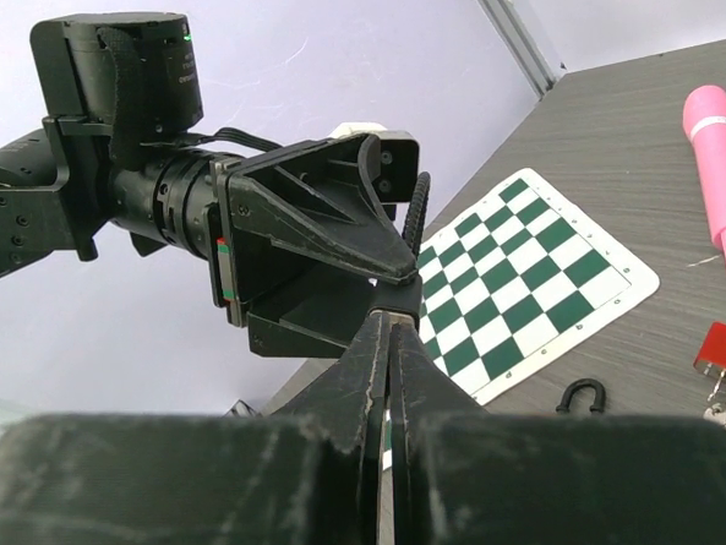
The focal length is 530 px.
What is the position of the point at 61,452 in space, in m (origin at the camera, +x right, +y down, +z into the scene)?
(-0.019, 0.011, 0.034)

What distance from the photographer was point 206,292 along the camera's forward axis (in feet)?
2.456

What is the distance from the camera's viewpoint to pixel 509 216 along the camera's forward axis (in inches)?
25.46

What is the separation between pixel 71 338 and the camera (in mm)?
697

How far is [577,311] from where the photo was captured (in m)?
0.458

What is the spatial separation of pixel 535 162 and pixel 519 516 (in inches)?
28.60

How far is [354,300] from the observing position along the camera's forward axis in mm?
242

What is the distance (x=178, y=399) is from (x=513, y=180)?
558 mm

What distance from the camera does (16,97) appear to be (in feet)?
2.074

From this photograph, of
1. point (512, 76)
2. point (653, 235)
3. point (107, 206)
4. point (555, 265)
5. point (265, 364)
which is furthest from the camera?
point (512, 76)

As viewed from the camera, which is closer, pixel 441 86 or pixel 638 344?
pixel 638 344

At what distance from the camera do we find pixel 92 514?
0.032 m

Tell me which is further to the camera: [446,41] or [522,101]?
[522,101]

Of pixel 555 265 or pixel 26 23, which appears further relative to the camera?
pixel 26 23

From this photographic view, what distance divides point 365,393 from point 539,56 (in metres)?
0.915

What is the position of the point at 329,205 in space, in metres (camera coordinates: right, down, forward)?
(-0.013, -0.028, 0.218)

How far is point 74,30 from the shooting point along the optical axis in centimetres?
25.3

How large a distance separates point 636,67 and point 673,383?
0.523 m

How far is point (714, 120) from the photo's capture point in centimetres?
45.1

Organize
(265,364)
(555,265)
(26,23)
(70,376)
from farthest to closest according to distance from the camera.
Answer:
(265,364)
(70,376)
(26,23)
(555,265)

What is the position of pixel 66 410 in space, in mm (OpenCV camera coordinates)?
(-385, 180, 713)

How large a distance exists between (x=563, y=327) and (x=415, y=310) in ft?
1.064

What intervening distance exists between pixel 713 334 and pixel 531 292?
0.666 feet
